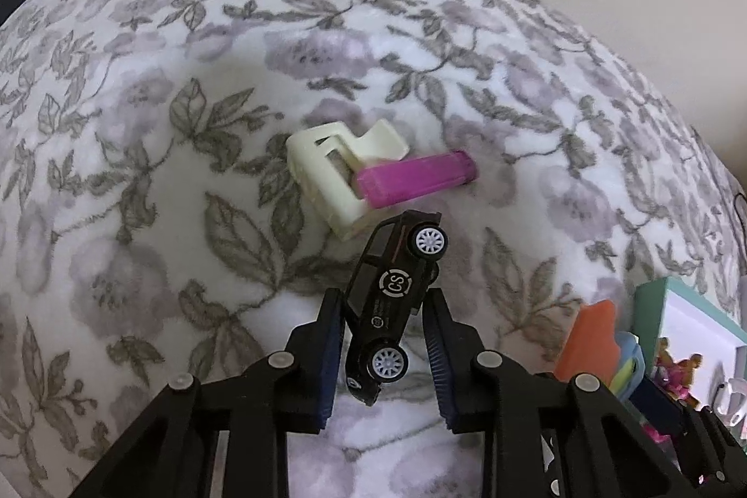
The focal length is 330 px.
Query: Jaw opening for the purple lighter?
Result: ~19mm.
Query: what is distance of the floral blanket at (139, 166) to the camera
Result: ~155mm.
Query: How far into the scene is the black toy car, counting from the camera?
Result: ~108mm.
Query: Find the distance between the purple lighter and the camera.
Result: ~157mm.
